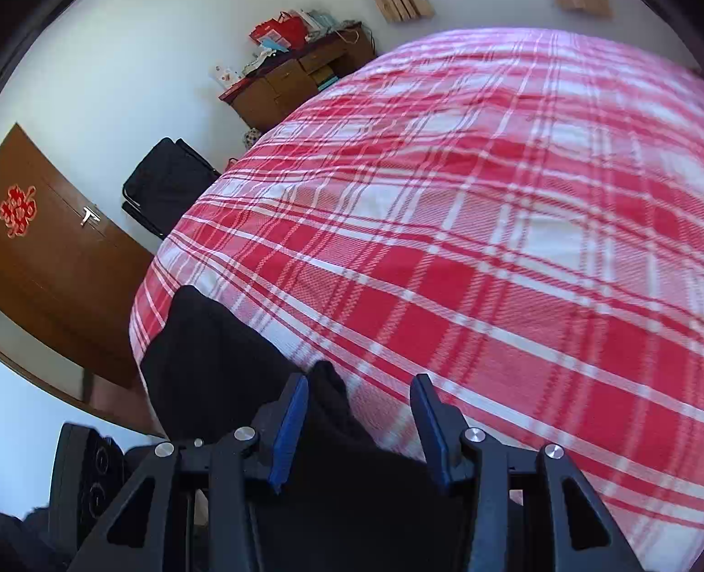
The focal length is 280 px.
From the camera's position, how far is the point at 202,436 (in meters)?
0.188

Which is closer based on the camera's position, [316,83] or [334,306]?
[334,306]

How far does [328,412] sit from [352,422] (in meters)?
0.016

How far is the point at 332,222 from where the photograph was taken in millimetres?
273

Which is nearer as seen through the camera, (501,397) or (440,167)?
(501,397)

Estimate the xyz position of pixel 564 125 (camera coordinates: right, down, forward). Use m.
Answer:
(0.237, -0.188, 0.208)

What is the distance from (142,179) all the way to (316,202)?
189.2 centimetres

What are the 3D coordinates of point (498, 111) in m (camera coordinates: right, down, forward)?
(0.183, -0.227, 0.268)

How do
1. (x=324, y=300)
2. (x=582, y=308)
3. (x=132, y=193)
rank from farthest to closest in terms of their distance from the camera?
(x=132, y=193)
(x=324, y=300)
(x=582, y=308)

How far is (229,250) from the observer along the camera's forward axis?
33.5 centimetres

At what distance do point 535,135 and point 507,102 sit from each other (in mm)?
107

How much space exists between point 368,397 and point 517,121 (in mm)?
330

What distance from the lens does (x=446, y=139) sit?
272 millimetres

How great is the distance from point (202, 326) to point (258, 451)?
0.211 m

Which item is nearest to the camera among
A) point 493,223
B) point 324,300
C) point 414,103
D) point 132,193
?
point 493,223

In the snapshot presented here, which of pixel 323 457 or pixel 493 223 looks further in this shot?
pixel 493 223

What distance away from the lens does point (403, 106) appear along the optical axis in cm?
37.7

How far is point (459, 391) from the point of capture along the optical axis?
0.458 feet

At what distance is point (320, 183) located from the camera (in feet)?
1.073

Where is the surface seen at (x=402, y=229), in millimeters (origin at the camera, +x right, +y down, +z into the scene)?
(42, -47, 225)

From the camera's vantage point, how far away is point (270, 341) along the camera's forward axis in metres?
0.227

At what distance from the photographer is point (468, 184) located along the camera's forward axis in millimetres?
220

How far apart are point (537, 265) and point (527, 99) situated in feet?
0.954
